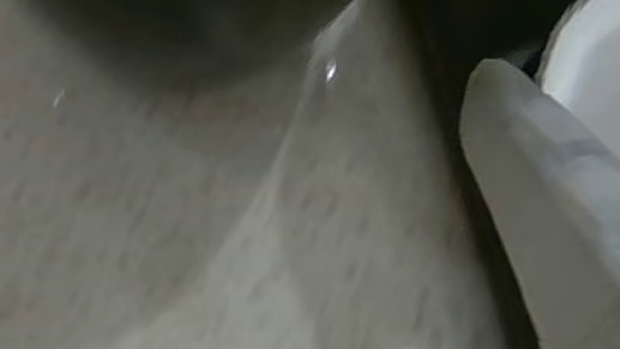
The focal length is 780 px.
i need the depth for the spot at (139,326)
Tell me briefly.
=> The spot at (139,326) sits 6.4 inches from the camera.
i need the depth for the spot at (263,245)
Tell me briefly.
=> The spot at (263,245) sits 6.8 inches from the camera.
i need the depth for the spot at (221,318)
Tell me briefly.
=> The spot at (221,318) sits 6.5 inches from the camera.
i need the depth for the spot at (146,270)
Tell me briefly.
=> The spot at (146,270) sits 6.5 inches from the camera.
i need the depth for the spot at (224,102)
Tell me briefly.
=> The spot at (224,102) sits 7.0 inches from the camera.
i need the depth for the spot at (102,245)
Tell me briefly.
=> The spot at (102,245) sits 6.6 inches from the camera.
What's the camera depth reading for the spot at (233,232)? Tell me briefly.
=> The spot at (233,232) appears at a camera distance of 6.7 inches.
